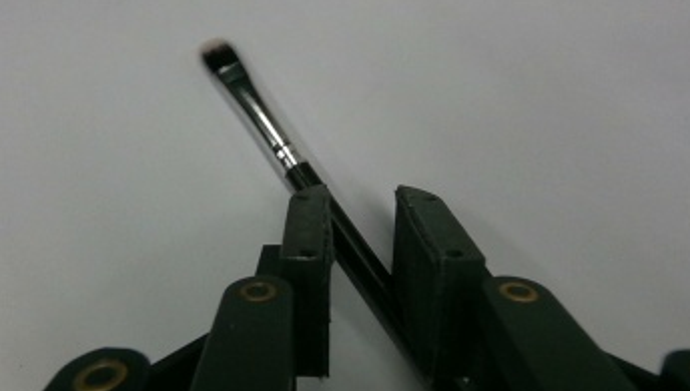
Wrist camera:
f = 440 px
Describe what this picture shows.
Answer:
A slim brush with a black handle and a shiny metal ferrule lies diagonally on a plain grey surface, with the two dark jaws of a gripper open around its handle.
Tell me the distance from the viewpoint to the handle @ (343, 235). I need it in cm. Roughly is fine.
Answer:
10
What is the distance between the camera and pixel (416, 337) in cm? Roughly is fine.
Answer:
8
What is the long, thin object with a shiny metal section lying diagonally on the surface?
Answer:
A small flat brush
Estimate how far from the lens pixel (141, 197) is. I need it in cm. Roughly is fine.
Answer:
12
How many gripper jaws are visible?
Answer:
Two
